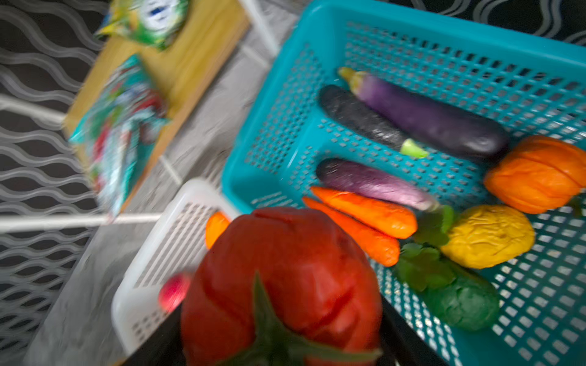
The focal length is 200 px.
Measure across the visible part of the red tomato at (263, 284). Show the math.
Actual size ≈ 6.5 cm
Opposite edges: (188, 291), (375, 274)
Size in the image = sqrt((375 - 188)^2 + (291 - 274)^2) = 188 px
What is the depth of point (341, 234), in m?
0.077
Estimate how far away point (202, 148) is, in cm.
42.5
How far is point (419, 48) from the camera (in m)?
0.216
